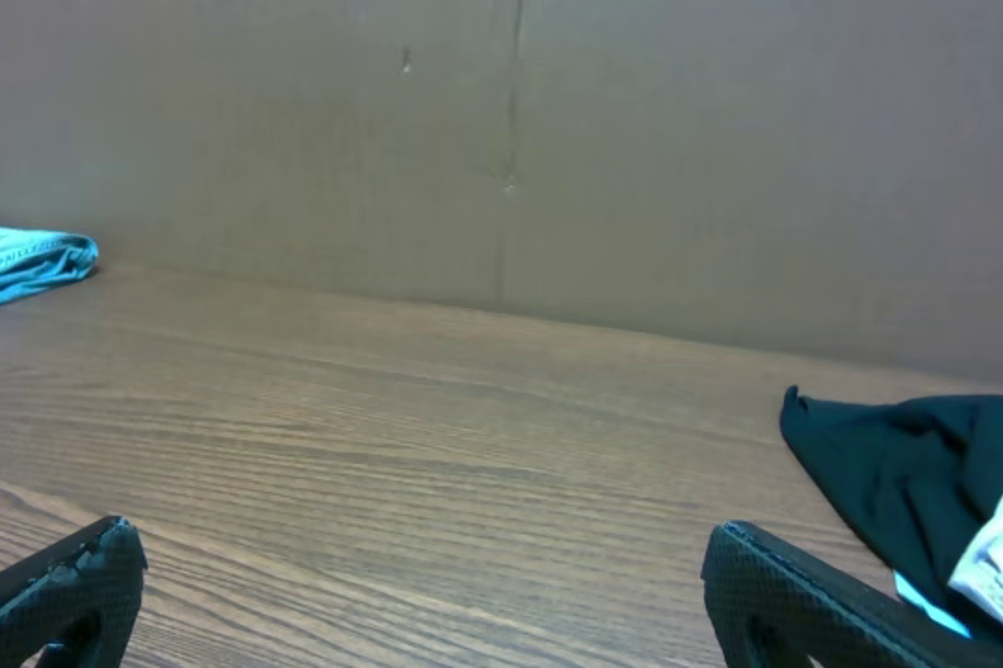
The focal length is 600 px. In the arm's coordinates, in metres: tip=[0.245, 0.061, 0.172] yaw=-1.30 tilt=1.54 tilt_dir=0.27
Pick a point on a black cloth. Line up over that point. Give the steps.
Black cloth: at (912, 462)
Where the gripper would land: below the picture
Gap right in the picture: about 0.329 m
Gap up in the picture: about 0.247 m
Picture right, in the arm's axes = (cos(yaw), sin(yaw)) = (cos(-1.30), sin(-1.30)) = (0.267, -0.964)
Picture up, in the arm's axes = (-sin(yaw), cos(yaw)) = (0.964, 0.267)
Move = gap right * picture right + gap up * picture up = 0.329 * (0.267, -0.964) + 0.247 * (0.964, 0.267) = (0.326, -0.251) m
Goal = tip + move = (0.245, 0.061) + (0.326, -0.251) = (0.571, -0.190) m
Length of the move = sqrt(0.326^2 + (-0.251)^2) = 0.411 m
Already lined up (within 0.02 m)? 0.411 >= 0.02, so no
